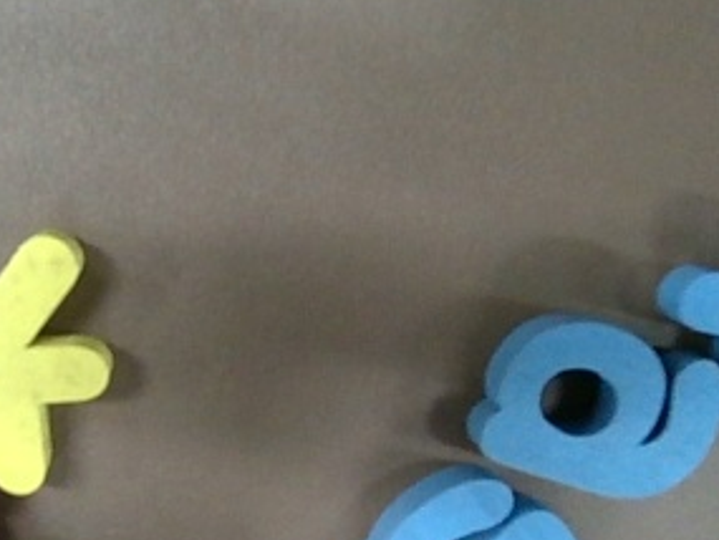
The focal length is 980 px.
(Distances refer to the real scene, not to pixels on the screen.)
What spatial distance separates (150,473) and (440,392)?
0.148 ft

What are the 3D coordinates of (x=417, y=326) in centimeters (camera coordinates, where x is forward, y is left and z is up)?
(14.6, -0.8, -0.9)

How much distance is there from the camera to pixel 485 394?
150mm

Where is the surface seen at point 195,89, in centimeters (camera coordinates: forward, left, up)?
(13.6, 2.3, 2.5)

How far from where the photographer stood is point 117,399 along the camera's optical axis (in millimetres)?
140

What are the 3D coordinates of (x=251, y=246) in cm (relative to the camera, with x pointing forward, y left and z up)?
(14.0, 1.6, 0.3)

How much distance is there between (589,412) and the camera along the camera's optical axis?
15.2 centimetres

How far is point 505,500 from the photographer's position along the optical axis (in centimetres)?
14.4

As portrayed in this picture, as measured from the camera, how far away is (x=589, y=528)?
0.156m

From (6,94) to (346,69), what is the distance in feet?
0.153

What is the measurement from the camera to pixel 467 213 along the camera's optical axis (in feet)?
0.476

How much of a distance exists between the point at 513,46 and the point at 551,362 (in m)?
0.044

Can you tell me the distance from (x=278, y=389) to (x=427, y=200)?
3.4cm

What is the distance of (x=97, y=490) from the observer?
141mm

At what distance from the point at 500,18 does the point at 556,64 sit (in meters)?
0.010

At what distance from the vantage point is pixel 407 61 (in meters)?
0.140

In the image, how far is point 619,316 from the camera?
0.152m
